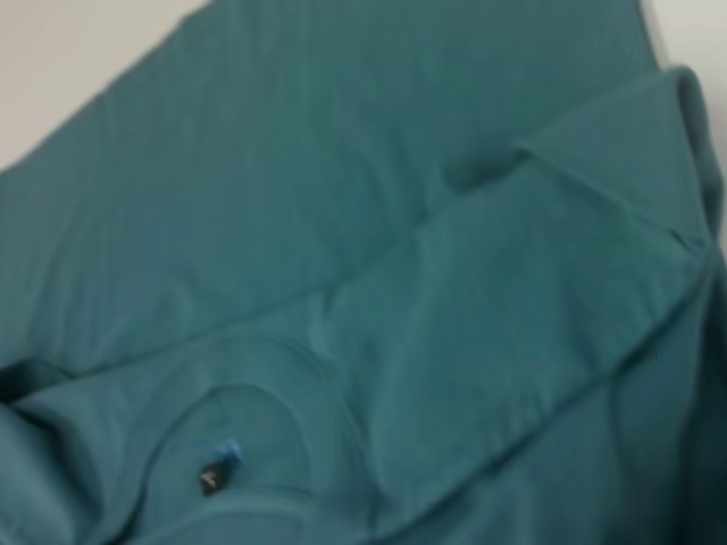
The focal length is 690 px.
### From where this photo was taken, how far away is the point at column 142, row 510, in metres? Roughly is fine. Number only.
0.37

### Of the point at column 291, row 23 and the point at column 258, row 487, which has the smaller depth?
point at column 258, row 487

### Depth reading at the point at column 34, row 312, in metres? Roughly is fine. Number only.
0.50

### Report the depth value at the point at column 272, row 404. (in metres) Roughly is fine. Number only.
0.33

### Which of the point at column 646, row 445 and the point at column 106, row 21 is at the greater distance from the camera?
point at column 106, row 21

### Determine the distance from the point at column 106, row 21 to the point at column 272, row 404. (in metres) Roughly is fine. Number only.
0.38

